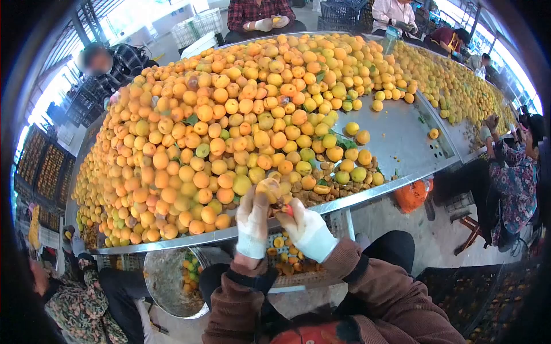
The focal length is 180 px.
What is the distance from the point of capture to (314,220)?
306 millimetres

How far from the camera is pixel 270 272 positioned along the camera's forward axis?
34.5 centimetres

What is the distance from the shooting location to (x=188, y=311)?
0.466 metres

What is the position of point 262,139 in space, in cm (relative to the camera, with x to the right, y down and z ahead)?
(-5.3, -11.8, 46.4)

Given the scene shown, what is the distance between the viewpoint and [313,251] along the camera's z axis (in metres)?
0.297

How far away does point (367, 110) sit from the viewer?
0.595 m

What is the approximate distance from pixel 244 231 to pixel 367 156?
39.4 cm

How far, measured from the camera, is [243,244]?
0.967ft

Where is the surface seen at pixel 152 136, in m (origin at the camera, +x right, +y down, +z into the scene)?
(-0.362, -0.132, 0.386)

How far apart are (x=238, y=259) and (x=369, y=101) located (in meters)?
0.717

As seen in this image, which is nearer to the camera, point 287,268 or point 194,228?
point 194,228

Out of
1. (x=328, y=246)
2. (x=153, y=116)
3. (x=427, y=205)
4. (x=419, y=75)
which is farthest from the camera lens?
(x=427, y=205)

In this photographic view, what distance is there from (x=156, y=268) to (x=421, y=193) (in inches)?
48.74

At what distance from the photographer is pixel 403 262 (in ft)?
1.044

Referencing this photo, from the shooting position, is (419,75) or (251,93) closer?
(251,93)

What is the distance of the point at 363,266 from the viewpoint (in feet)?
0.936

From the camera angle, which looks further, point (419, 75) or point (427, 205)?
point (427, 205)

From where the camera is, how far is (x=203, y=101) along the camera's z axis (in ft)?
1.308

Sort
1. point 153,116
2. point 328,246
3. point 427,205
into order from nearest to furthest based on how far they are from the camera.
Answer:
point 328,246, point 153,116, point 427,205

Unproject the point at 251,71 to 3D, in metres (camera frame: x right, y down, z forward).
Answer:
(-0.095, -0.354, 0.471)

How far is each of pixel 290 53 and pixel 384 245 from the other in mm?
643

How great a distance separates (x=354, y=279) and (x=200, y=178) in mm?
431

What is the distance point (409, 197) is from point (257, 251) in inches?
32.35
